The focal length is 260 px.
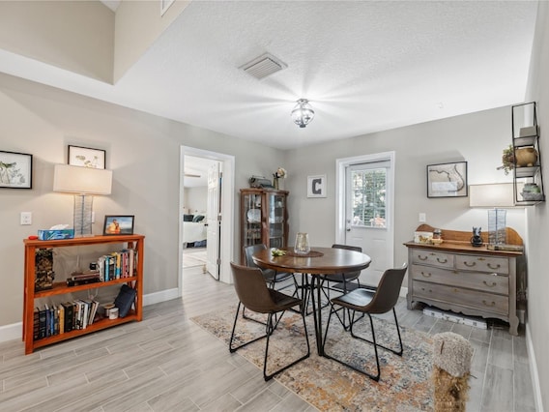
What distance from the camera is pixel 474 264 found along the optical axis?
283cm

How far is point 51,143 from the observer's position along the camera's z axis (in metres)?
2.75

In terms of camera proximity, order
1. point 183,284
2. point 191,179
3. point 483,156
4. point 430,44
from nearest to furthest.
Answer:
1. point 430,44
2. point 483,156
3. point 183,284
4. point 191,179

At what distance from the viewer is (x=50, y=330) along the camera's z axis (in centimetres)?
247

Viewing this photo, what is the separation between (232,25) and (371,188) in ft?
10.8

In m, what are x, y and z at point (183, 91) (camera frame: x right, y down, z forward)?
(-0.99, -1.24, 2.83)

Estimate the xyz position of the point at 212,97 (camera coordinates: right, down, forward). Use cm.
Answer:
(-70, -123, 295)

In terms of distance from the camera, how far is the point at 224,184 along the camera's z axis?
459 cm

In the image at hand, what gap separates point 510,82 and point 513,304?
2200 millimetres

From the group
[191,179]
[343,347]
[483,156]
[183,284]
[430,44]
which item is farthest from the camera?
[191,179]

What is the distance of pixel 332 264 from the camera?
6.99 ft

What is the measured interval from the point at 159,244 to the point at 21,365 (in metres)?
1.72

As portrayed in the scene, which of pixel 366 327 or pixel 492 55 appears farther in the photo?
pixel 366 327

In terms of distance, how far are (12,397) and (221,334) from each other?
1.51 metres

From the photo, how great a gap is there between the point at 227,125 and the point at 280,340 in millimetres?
2993

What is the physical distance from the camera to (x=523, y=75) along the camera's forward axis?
2.39 meters

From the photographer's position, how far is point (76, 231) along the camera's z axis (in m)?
2.85

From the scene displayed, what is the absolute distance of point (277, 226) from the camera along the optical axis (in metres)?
5.06

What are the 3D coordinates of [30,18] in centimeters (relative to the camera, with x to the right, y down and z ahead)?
(-214, -164, 231)

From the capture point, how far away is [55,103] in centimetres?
278

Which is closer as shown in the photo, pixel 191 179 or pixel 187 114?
pixel 187 114

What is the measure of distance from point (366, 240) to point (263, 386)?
3067 mm

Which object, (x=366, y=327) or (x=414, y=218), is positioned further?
(x=414, y=218)
